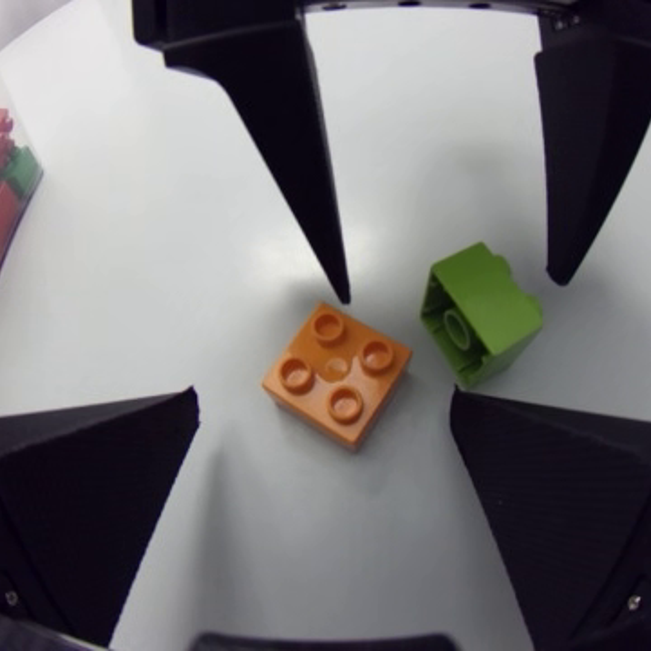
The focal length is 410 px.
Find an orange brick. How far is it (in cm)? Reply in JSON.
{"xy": [333, 377], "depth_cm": 11.1}
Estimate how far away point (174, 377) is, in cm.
13.6
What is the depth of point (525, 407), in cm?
7.6
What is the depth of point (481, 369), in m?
0.106
